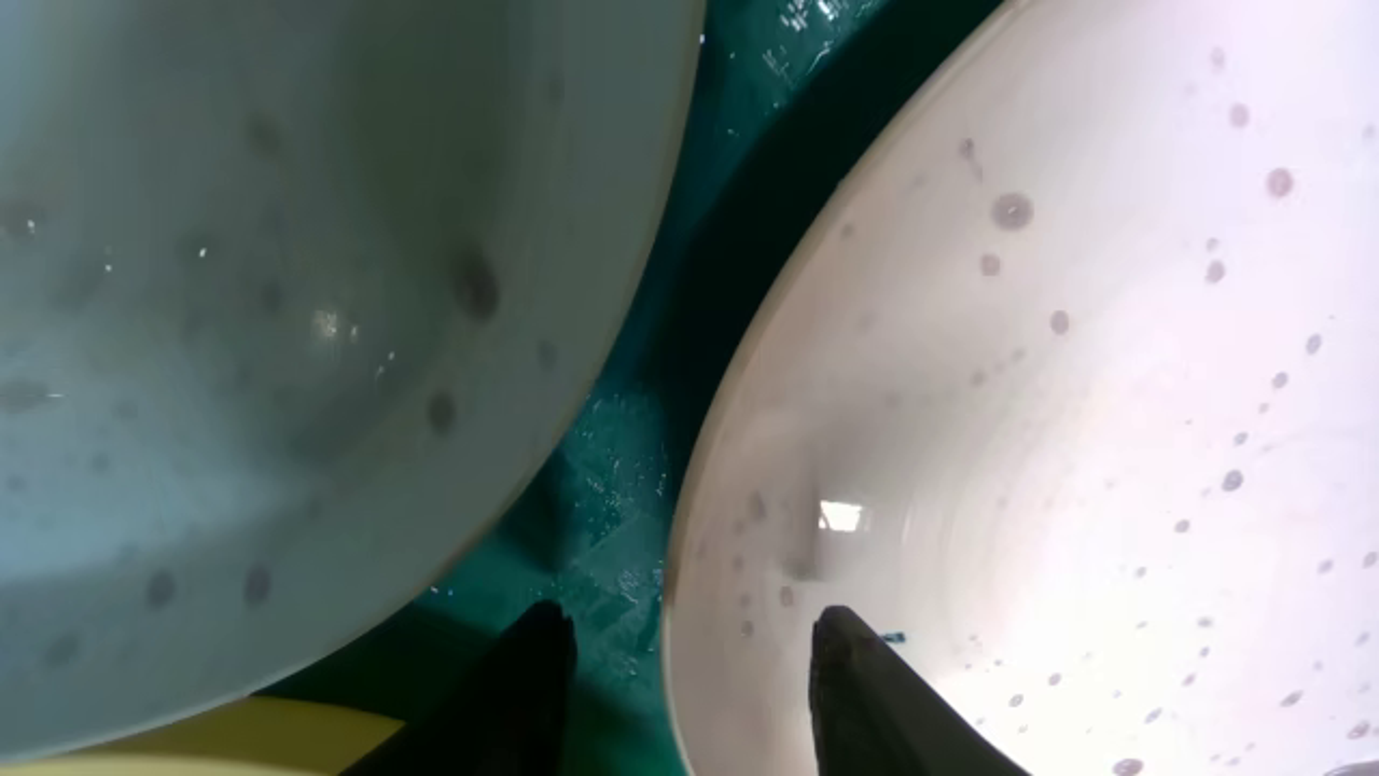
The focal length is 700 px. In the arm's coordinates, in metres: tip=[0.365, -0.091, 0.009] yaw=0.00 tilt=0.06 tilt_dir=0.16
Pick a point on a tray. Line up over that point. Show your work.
Tray: at (649, 410)
Going straight down, the gripper lands at: (684, 595)
Error right in the image ≈ -0.005 m
Error up in the image ≈ 0.028 m
Image right, in the arm's axes = (cos(yaw), sin(yaw)) = (cos(0.00), sin(0.00)) = (1.000, 0.000)
Image up, in the arm's axes = (-sin(yaw), cos(yaw)) = (0.000, 1.000)
Move = error right × image right + error up × image up = -0.005 × (1.000, 0.000) + 0.028 × (0.000, 1.000) = (-0.005, 0.028) m
Target = tip + move = (0.365, -0.091) + (-0.005, 0.028) = (0.360, -0.063) m
Length of the move = √((-0.005)² + 0.028²) = 0.028 m
Lined up already (within 0.02 m)? 0.028 ≥ 0.02, so no
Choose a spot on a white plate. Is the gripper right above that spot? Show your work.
White plate: at (1078, 389)
Going straight down, the gripper lands at: (684, 595)
Error right in the image ≈ 0.056 m
Error up in the image ≈ 0.029 m
Image right, in the arm's axes = (cos(yaw), sin(yaw)) = (cos(0.00), sin(0.00)) = (1.000, 0.000)
Image up, in the arm's axes = (-sin(yaw), cos(yaw)) = (0.000, 1.000)
Move = error right × image right + error up × image up = 0.056 × (1.000, 0.000) + 0.029 × (0.000, 1.000) = (0.056, 0.029) m
Target = tip + move = (0.365, -0.091) + (0.056, 0.029) = (0.421, -0.062) m
Length of the move = √(0.056² + 0.029²) = 0.063 m
Lined up (within 0.02 m)? 0.063 ≥ 0.02, so no
